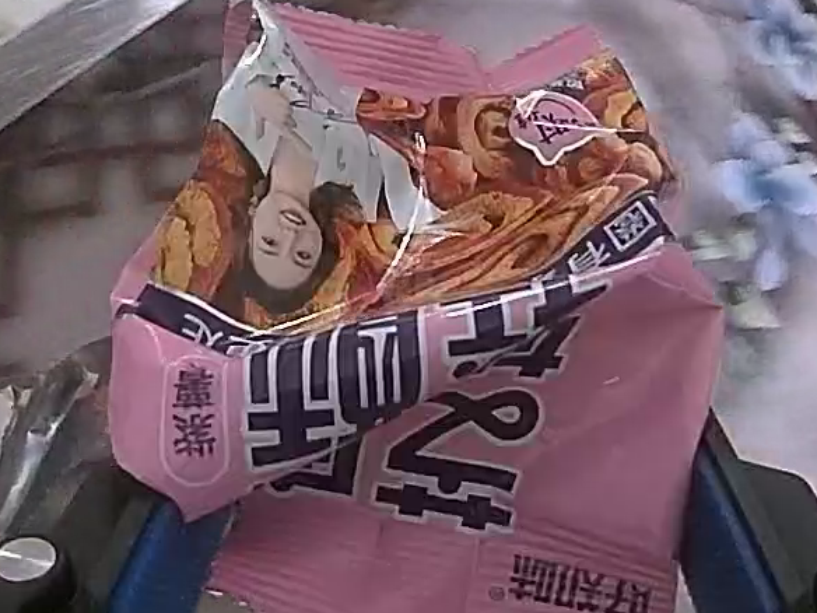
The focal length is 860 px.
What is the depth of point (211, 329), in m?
0.097
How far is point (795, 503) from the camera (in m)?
0.086
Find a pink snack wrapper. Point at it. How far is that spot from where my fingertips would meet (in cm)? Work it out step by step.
Where the fingertips would meet: pixel (445, 406), depth: about 13.1 cm
Pink snack wrapper: pixel (418, 322), depth: about 9.4 cm
Forward = object depth - fingertip depth = 9.4 - 13.1 = -3.7 cm
Right of the fingertips: about -0.3 cm
Down from the fingertips: about -1.9 cm
Straight-line distance = sqrt(forward^2 + right^2 + down^2) = sqrt((-3.7)^2 + (-0.3)^2 + (-1.9)^2) = 4.2 cm
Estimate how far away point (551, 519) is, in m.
0.097
